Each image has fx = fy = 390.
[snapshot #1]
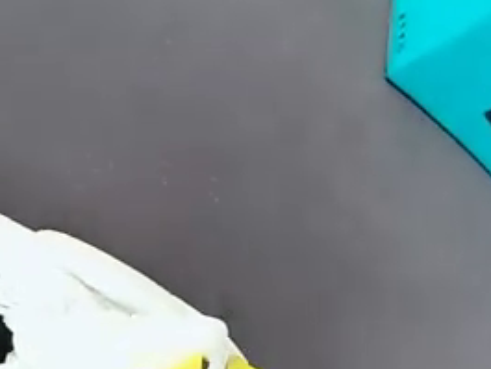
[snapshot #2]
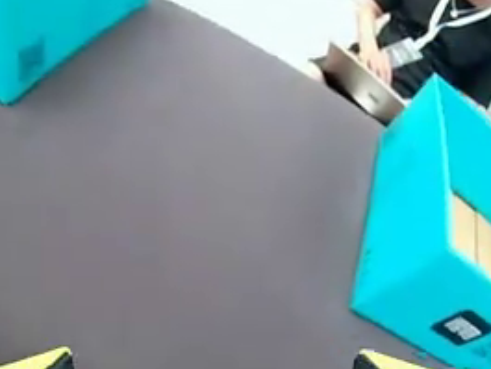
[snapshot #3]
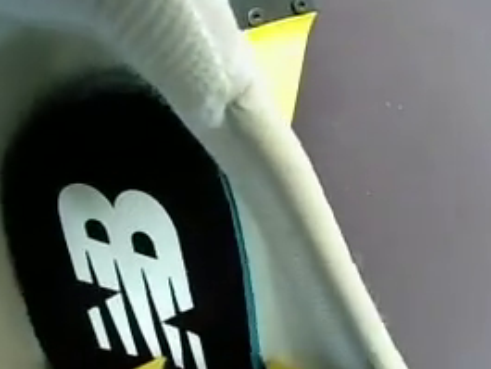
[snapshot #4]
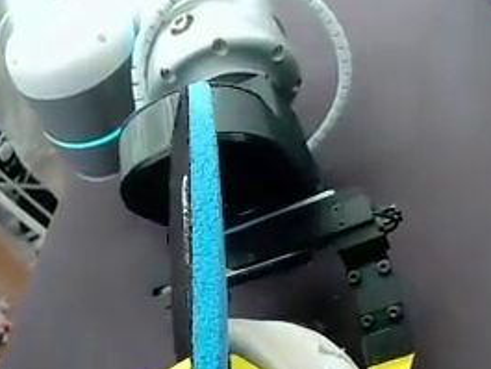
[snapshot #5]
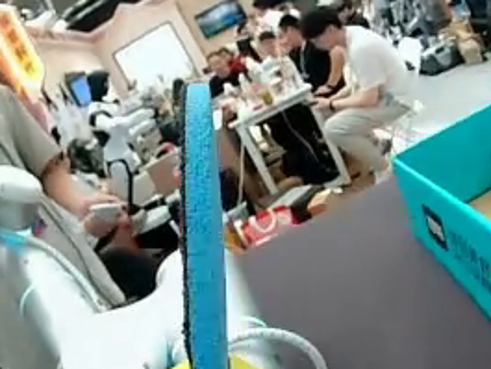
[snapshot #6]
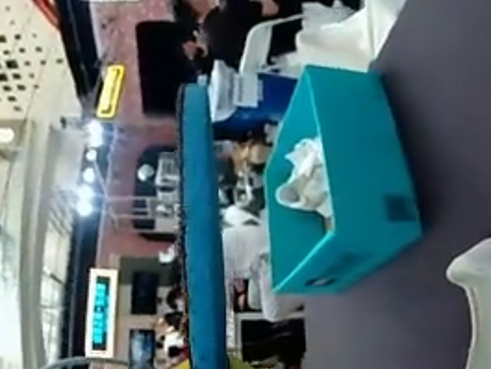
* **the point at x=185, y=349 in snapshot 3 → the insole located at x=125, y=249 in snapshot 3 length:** 3.3 centimeters.
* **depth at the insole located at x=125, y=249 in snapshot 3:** 10.1 centimeters.
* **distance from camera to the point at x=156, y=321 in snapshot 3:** 10.2 centimeters.
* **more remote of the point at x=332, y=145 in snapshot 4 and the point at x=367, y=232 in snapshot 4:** The point at x=332, y=145 in snapshot 4.
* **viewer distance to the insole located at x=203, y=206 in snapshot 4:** 9.2 centimeters.
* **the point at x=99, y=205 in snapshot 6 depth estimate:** 730.7 centimeters.
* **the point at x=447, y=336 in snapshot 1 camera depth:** 25.8 centimeters.
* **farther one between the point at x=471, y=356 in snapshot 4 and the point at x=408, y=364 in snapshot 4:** The point at x=471, y=356 in snapshot 4.
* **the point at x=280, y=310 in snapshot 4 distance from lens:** 24.8 centimeters.
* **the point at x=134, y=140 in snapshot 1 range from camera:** 18.6 centimeters.
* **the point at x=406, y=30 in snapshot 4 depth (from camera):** 38.8 centimeters.
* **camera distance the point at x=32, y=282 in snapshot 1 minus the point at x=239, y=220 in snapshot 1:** -8.5 centimeters.
